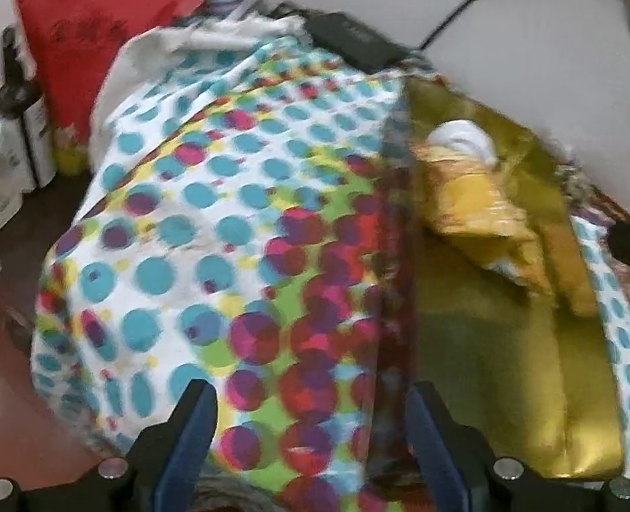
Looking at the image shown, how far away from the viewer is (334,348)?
0.226 metres

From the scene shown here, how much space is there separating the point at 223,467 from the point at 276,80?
0.341m

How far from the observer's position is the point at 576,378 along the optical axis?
237mm

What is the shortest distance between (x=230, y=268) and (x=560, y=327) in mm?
246

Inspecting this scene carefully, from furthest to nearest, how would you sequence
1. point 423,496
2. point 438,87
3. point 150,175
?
point 438,87 > point 150,175 > point 423,496

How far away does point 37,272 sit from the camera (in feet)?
1.133

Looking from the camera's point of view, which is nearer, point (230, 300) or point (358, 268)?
point (230, 300)

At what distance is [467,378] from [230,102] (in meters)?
0.285

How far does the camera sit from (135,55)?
32.3cm

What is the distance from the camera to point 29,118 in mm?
323

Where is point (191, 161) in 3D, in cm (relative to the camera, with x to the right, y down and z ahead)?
(-8.9, -6.9, 28.3)

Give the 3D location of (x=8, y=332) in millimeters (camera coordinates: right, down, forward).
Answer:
(-627, 147, 658)

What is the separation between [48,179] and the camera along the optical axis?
0.397 meters

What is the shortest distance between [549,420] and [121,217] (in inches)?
12.32

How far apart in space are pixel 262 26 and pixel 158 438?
1.412 feet

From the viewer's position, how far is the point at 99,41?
0.313 m

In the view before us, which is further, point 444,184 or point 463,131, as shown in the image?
point 463,131

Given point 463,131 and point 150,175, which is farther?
point 463,131

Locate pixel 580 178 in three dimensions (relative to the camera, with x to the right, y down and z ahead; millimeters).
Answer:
(280, -85, 364)

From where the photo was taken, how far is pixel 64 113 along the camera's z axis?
0.358 meters

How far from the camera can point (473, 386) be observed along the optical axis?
0.235 metres

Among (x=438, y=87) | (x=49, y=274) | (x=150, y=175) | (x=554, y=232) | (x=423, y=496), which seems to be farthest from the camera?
(x=438, y=87)

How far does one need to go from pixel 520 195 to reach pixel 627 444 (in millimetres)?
259
